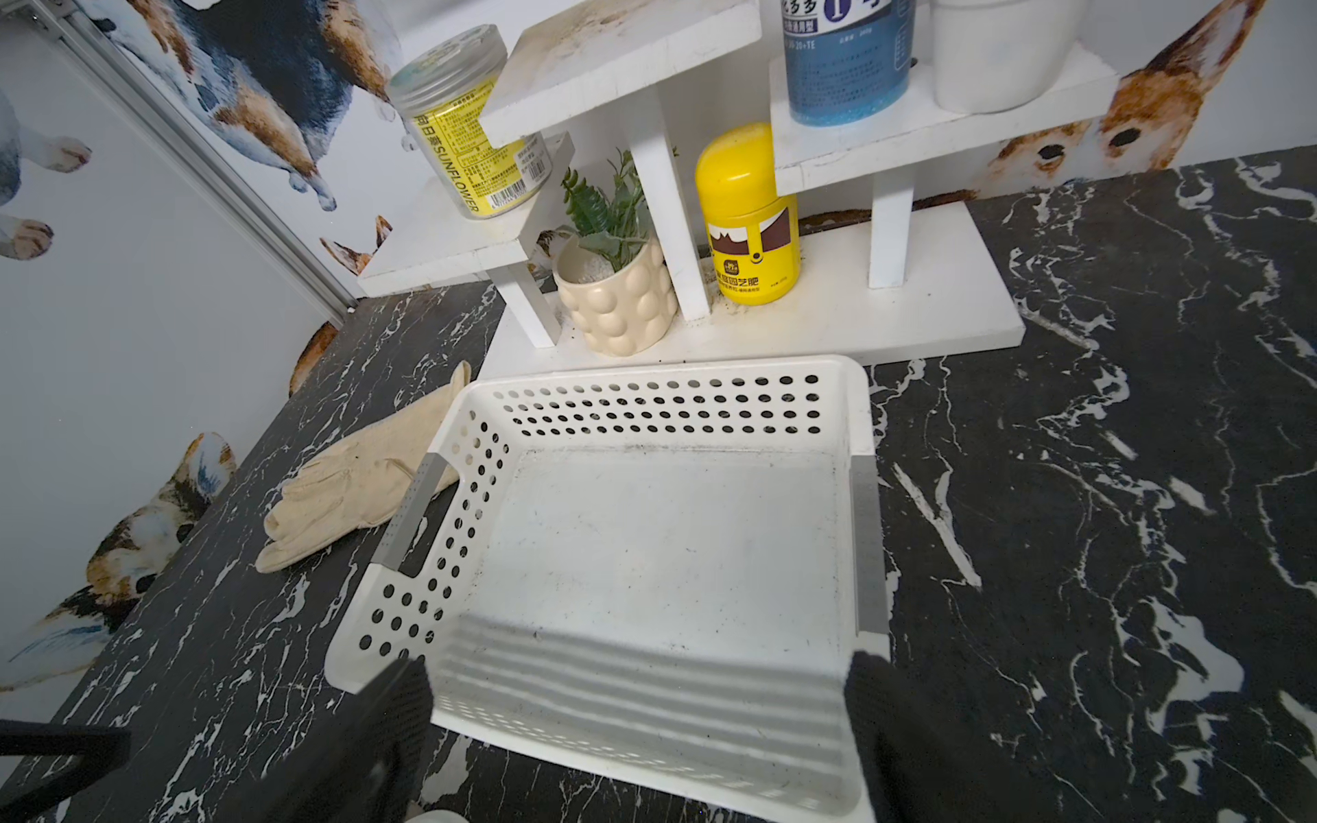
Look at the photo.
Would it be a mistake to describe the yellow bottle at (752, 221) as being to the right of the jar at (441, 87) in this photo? no
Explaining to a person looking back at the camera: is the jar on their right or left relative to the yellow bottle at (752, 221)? right
